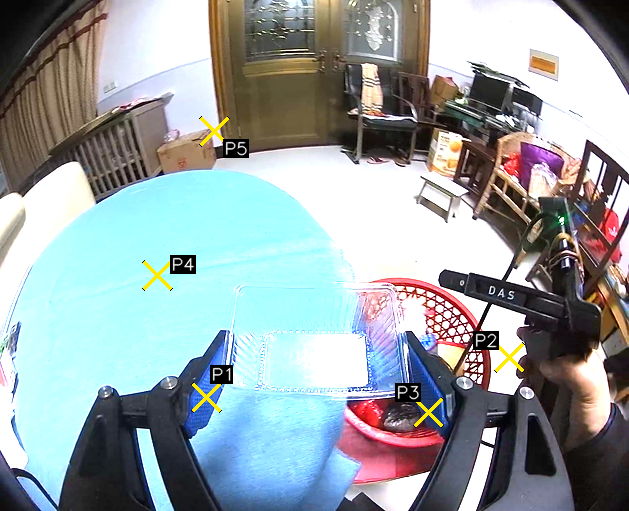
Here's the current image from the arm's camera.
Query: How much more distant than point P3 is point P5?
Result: 198.5 cm.
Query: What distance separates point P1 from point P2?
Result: 119.5 cm.
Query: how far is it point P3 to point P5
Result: 269.6 cm.
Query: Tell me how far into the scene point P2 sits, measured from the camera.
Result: 75.9 cm.
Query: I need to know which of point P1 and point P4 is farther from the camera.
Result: Point P4.
